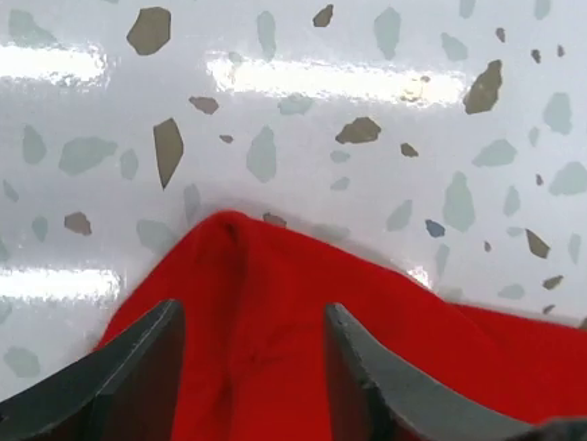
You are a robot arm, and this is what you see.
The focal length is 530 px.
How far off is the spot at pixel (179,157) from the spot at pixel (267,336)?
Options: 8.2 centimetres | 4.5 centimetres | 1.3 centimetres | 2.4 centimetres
8.2 centimetres
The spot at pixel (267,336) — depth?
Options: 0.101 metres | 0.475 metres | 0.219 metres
0.219 metres
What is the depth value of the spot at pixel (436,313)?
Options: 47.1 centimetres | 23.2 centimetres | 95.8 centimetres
23.2 centimetres
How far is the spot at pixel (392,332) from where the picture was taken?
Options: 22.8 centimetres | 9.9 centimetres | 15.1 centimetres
22.8 centimetres
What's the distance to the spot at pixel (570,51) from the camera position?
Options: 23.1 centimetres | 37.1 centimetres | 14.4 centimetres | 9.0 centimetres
23.1 centimetres
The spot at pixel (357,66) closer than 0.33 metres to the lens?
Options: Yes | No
Yes
